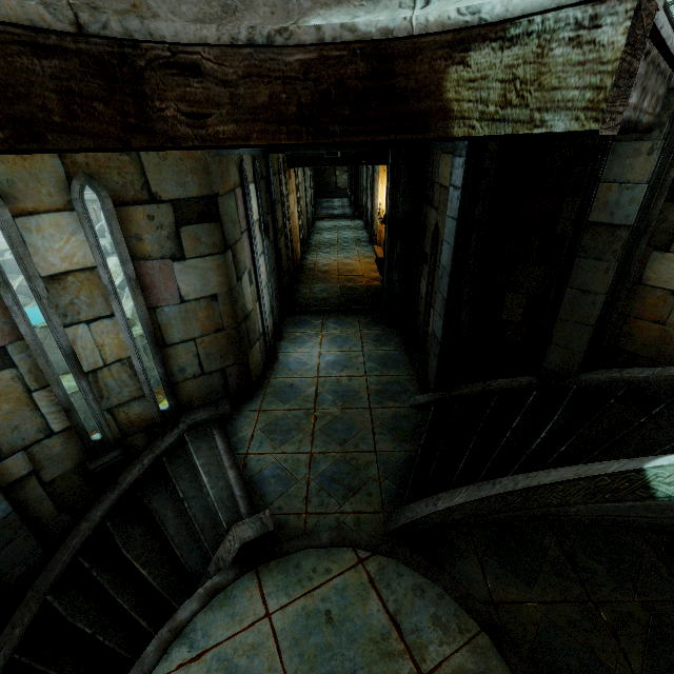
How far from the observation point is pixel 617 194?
10.6 feet

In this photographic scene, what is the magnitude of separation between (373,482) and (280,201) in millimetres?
7476

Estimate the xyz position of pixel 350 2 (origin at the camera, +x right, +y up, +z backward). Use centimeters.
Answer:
(6, 157, -158)

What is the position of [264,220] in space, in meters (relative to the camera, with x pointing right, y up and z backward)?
(-1.45, 2.35, -6.79)

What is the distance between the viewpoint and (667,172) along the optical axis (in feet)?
10.1

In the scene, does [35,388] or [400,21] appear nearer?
[400,21]

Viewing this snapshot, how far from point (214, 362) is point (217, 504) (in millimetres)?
2088

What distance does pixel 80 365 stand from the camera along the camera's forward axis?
4.22m

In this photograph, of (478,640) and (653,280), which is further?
(653,280)

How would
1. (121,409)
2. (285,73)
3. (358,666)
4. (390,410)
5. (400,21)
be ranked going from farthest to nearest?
(390,410), (121,409), (358,666), (285,73), (400,21)

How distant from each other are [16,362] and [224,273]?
2.56 m

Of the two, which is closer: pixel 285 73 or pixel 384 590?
pixel 285 73

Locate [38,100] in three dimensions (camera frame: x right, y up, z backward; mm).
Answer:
(-1226, 971, -1384)

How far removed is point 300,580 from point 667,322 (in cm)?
469

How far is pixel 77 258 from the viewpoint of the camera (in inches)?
152

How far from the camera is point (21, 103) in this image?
1.35 metres

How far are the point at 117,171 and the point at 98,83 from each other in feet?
9.12

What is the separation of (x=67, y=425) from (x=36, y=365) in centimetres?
93

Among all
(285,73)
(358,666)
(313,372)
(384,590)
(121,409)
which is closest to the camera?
(285,73)

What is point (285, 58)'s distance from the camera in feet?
5.45

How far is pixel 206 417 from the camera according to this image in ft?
17.4

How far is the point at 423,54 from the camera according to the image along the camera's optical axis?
157 cm

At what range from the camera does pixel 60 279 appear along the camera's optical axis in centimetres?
383
